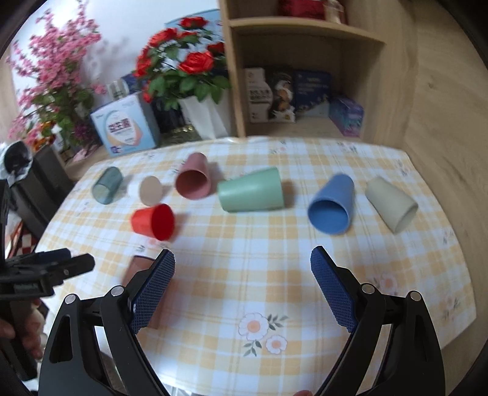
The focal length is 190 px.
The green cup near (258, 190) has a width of 2.4in.
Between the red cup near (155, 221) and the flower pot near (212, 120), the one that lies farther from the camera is the flower pot.
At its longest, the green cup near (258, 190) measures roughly 4.1in.
